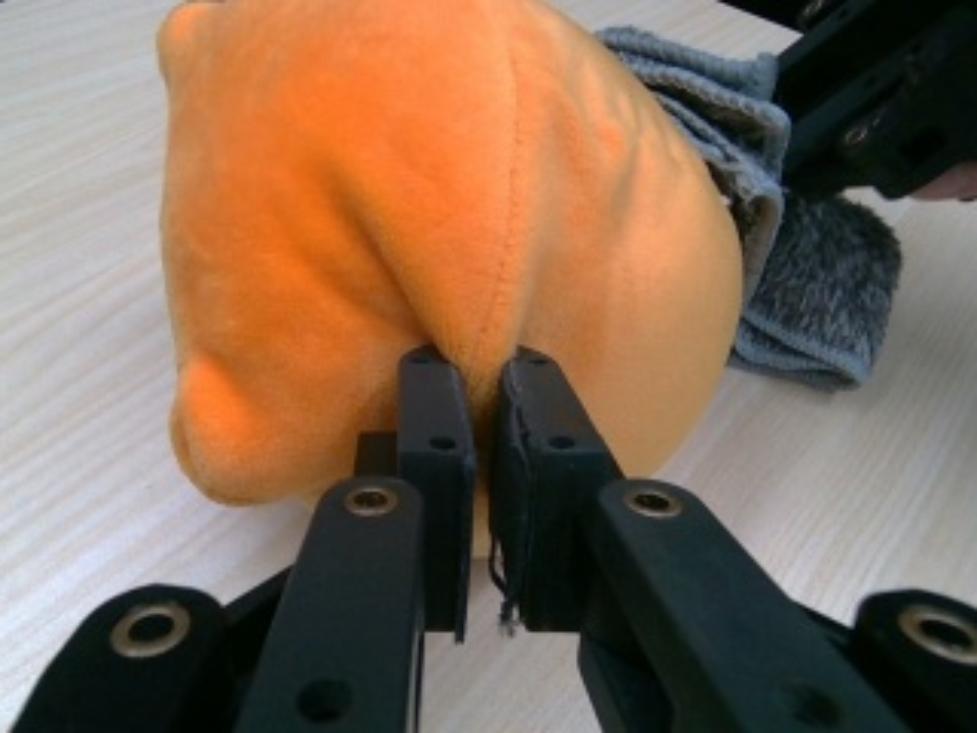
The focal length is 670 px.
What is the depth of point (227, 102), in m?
0.112
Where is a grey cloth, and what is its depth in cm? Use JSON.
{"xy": [822, 251], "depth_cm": 19.2}
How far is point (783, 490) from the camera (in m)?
0.193
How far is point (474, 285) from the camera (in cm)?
9.7
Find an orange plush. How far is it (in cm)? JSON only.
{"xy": [441, 190], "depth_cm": 9.6}
